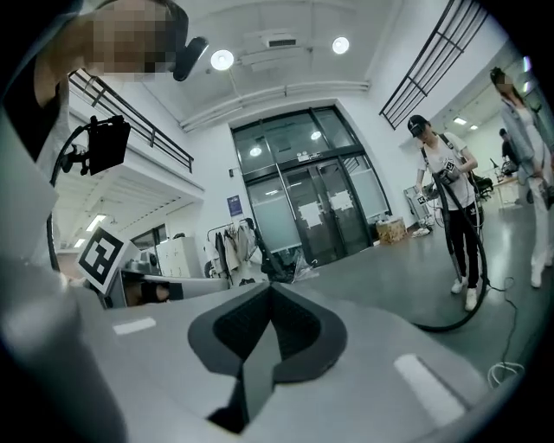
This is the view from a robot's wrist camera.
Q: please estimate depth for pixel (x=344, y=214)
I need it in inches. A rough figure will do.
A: 119 in.
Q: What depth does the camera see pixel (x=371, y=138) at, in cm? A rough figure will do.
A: The camera is 287 cm from pixel (x=371, y=138).
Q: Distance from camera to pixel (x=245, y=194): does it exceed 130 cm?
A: yes
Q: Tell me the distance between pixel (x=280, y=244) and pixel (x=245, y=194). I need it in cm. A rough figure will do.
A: Roughly 145 cm.
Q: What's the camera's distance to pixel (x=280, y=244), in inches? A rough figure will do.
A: Depth: 122 in.
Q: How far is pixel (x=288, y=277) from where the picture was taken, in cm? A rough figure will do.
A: I'd say 263 cm.
